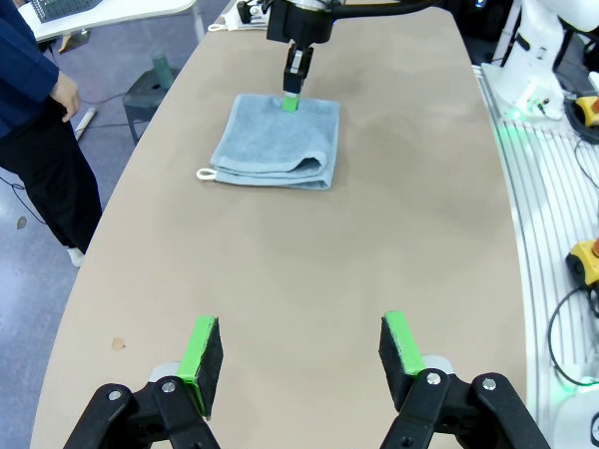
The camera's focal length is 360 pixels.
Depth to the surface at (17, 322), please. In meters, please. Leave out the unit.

1.272

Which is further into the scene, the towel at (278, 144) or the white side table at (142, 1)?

white side table

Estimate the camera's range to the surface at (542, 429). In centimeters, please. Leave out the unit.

41.5

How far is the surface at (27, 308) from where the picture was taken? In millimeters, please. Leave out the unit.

1310

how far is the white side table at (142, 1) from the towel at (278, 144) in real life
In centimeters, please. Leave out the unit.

85.7

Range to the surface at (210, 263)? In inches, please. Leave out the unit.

17.4

